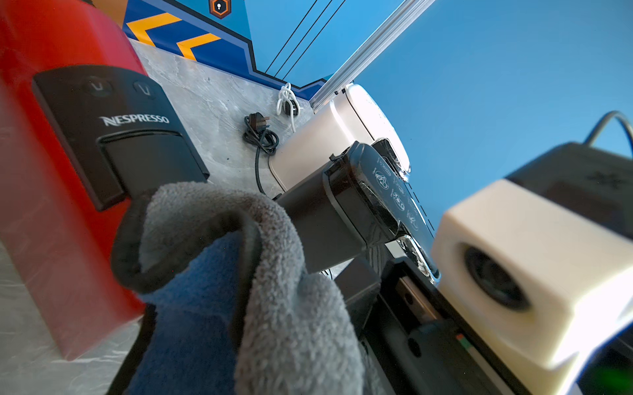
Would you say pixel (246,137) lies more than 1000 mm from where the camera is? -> nope
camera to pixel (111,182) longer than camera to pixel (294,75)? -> nope
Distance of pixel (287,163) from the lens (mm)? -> approximately 476 mm
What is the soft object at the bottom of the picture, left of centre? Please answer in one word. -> Cloth
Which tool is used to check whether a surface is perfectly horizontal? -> A spirit level
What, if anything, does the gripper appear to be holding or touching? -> A grey and blue cloth
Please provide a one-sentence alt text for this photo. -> A grey and blue cloth is held in front of a red Nespresso machine and other appliances.
